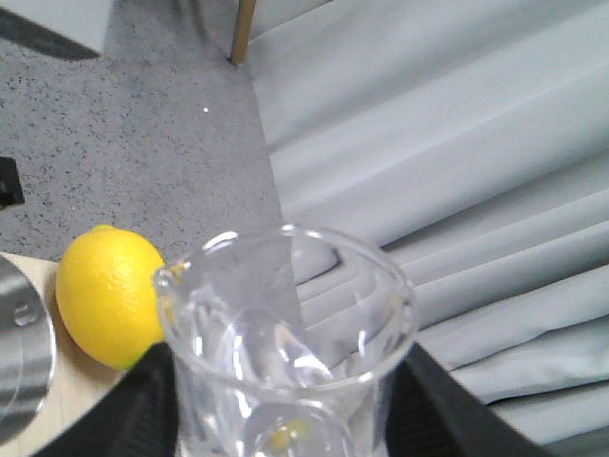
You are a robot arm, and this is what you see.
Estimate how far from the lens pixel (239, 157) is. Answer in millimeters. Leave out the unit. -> 670
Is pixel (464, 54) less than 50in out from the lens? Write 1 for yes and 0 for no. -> 1
